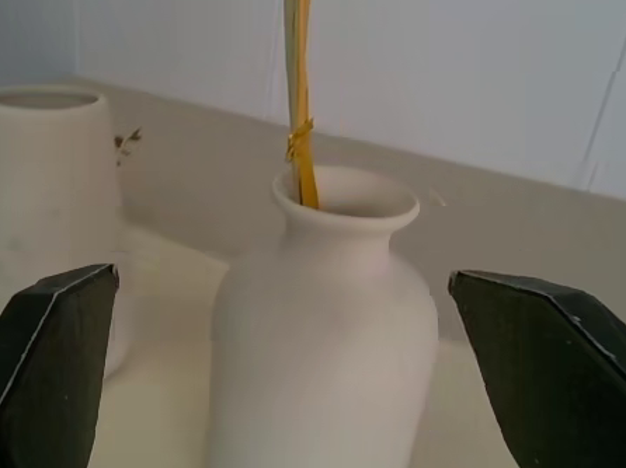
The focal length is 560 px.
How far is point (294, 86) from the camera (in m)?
0.168
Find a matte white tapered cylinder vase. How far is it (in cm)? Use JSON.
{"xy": [48, 208], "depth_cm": 24.4}
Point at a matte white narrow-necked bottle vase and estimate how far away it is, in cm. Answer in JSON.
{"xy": [322, 353], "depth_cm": 17.0}
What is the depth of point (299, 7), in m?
0.156
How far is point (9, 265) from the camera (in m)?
0.253
